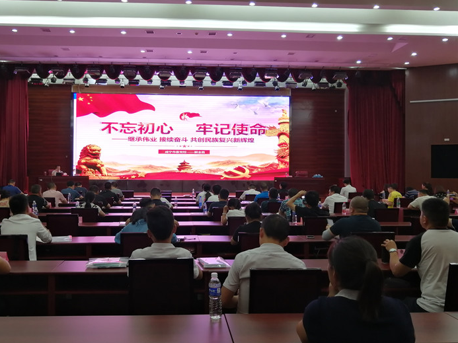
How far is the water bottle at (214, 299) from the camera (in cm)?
214.4
